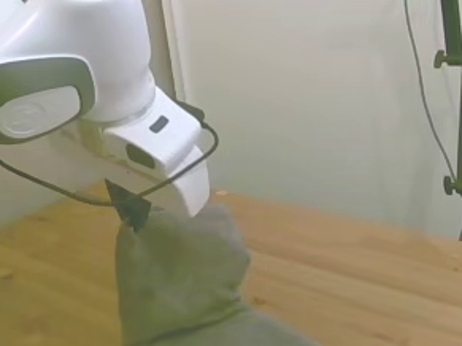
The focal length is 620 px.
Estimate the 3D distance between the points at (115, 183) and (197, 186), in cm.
12.1
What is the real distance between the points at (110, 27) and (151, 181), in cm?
18.8
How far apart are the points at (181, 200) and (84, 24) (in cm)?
20.7
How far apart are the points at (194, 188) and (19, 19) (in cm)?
23.3
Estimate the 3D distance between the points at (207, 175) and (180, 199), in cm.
3.8
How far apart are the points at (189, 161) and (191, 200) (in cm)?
4.2
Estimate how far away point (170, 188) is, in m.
0.616
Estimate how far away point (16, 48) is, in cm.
49.2
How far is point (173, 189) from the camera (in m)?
0.608
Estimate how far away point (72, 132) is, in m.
0.668
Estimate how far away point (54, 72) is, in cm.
49.7
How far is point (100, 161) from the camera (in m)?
0.665
